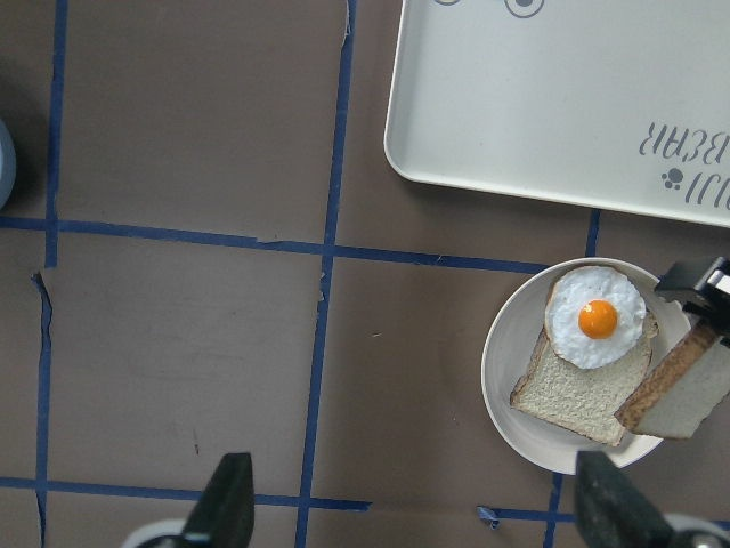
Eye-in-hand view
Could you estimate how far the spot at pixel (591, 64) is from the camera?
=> 0.47 m.
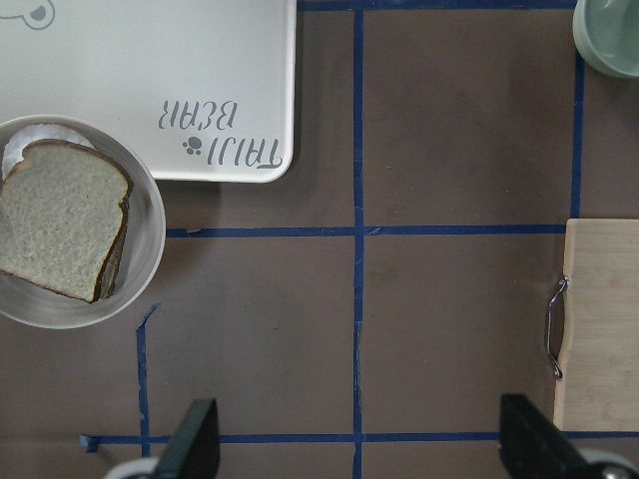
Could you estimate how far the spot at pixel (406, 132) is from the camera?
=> 0.50 m.
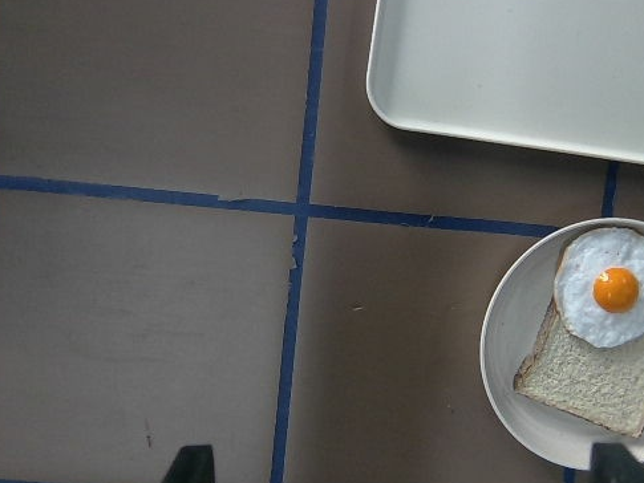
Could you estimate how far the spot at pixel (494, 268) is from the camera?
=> 0.48 m.
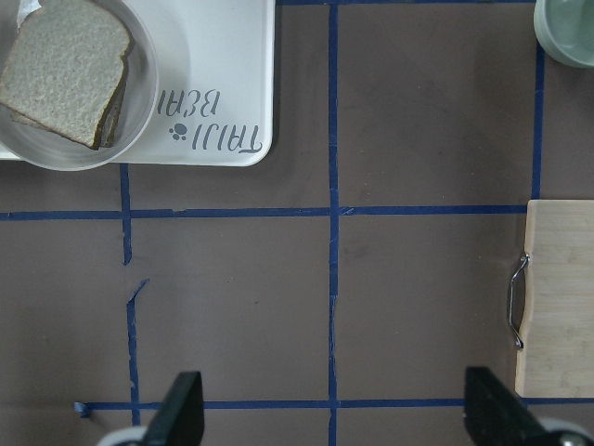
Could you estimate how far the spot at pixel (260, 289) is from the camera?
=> 0.51 m.
